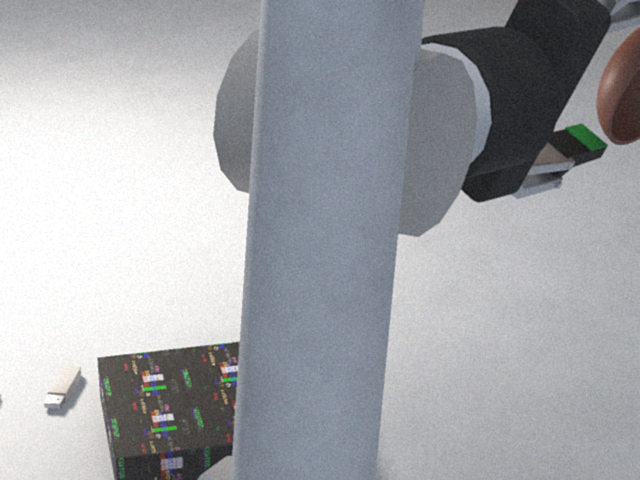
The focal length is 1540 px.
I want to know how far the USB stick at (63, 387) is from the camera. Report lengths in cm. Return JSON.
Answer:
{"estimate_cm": 110.1}
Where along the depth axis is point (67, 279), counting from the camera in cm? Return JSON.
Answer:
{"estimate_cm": 128.2}
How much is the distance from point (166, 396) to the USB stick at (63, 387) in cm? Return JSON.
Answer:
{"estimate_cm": 10.4}
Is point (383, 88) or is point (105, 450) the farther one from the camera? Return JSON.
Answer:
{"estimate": "point (105, 450)"}
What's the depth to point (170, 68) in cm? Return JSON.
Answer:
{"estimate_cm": 179.5}
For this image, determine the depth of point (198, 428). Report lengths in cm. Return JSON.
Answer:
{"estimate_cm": 99.7}
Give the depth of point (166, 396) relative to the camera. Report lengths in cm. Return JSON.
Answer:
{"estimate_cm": 103.5}
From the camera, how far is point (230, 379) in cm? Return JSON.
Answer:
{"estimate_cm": 105.5}
